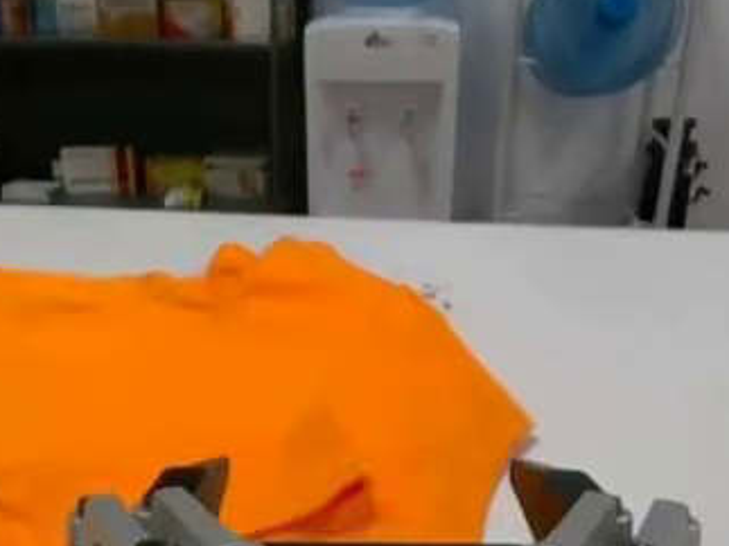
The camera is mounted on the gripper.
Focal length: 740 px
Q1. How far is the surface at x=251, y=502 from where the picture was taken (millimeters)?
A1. around 307 millimeters

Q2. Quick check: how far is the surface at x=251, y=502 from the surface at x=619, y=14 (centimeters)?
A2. around 118.2 centimeters

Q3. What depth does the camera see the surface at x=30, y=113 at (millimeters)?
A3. around 1894 millimeters

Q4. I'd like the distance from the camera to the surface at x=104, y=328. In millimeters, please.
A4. around 449 millimeters

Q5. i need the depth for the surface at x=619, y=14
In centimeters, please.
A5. around 125.6 centimeters

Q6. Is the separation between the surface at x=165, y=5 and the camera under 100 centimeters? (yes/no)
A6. no

